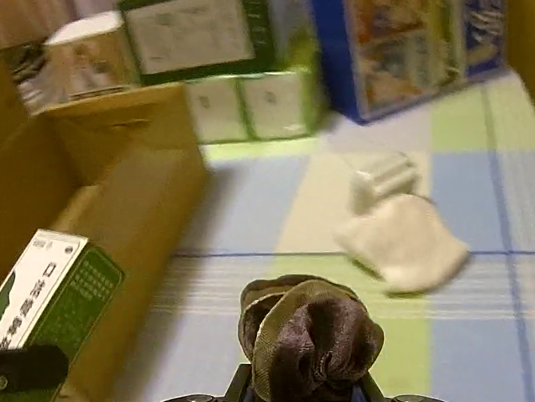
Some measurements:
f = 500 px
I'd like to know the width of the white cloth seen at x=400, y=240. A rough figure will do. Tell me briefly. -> Something like 75 millimeters.
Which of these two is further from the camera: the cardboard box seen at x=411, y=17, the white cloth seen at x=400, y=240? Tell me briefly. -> The cardboard box, by depth.
